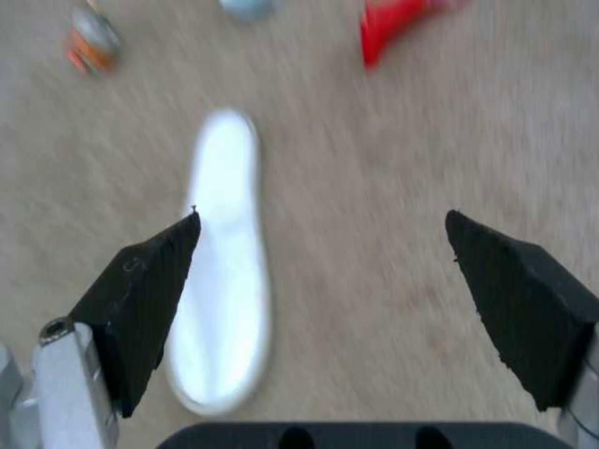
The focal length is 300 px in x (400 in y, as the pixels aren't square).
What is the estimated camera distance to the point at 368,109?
1.219 ft

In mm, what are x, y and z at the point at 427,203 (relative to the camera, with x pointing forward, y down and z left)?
(327, -17, -140)

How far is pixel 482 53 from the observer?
0.386 metres

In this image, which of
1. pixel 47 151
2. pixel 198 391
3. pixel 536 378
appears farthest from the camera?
pixel 47 151

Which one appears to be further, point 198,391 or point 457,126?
point 457,126

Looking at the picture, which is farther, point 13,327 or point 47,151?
point 47,151

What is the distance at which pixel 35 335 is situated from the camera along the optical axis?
31.3 cm

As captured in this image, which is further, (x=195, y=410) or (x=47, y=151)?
(x=47, y=151)

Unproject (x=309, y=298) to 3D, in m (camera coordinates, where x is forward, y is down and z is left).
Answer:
(0.304, 0.057, -0.009)

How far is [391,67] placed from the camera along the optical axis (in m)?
0.390

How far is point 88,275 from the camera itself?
0.329m

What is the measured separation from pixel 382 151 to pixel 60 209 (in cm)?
39.3

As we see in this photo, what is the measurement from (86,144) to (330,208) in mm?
325

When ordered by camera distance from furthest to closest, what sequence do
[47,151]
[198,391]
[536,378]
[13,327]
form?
[47,151] → [13,327] → [198,391] → [536,378]

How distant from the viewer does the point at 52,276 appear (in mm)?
333

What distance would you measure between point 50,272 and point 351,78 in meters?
0.399

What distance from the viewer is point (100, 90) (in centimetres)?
41.5

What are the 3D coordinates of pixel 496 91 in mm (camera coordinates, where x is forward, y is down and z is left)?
(367, -123, -244)

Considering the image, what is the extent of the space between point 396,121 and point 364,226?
11.4 centimetres

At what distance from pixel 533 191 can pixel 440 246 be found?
0.383 ft

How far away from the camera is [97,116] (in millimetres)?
401

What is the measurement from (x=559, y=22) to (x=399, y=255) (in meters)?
0.342

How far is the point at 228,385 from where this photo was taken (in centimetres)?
26.5
